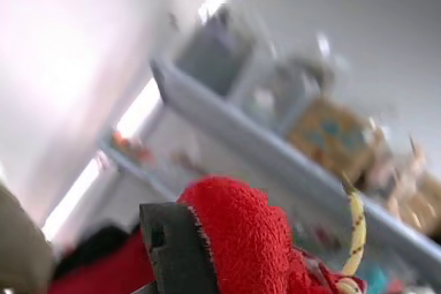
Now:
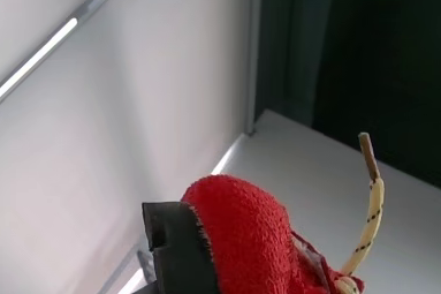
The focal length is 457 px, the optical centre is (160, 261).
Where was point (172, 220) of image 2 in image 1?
on the gripper
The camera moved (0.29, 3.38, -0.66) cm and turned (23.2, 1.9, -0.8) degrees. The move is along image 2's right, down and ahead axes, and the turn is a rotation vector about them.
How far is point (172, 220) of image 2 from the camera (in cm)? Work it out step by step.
Same point in image 1: it moves with the camera, so can't triangulate
Depth by eye ≈ 8.5 cm
